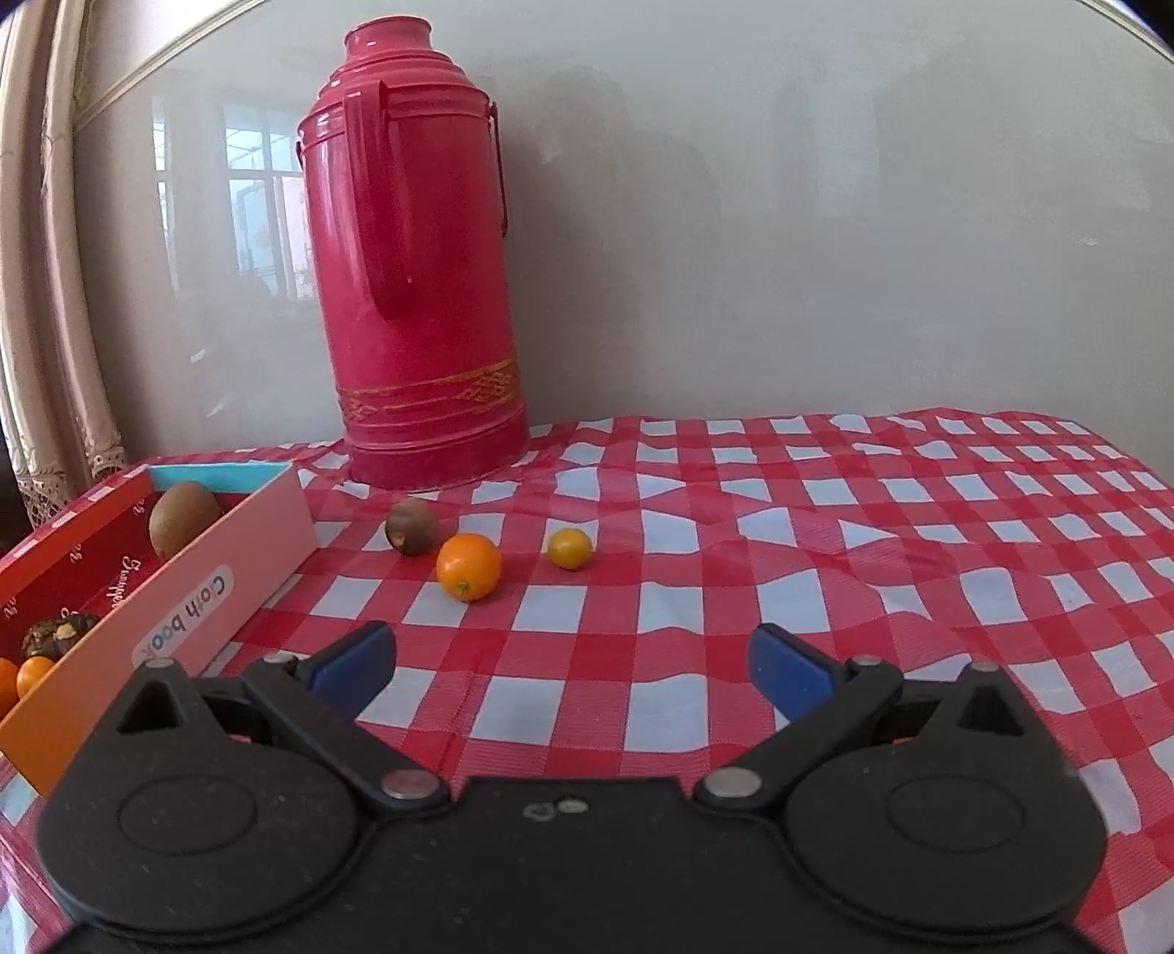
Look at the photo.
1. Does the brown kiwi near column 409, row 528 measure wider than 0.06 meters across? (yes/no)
No
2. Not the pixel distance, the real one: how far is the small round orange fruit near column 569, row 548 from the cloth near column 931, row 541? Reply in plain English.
They're about 0.190 meters apart.
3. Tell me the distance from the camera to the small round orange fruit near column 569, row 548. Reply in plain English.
0.268 meters.
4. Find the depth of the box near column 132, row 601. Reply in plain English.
Estimated at 0.171 meters.
